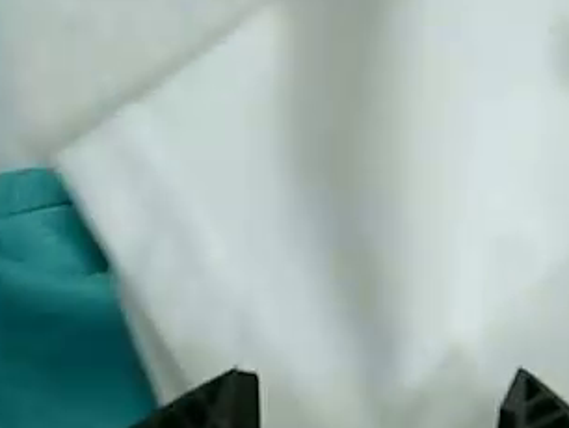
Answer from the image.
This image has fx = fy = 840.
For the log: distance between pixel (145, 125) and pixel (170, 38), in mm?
~17 mm
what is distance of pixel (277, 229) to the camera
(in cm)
~16.1 cm
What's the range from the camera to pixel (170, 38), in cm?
~15.8 cm
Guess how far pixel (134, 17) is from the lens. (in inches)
~6.2 in
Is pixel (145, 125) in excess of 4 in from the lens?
yes
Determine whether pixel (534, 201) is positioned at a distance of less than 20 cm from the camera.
yes
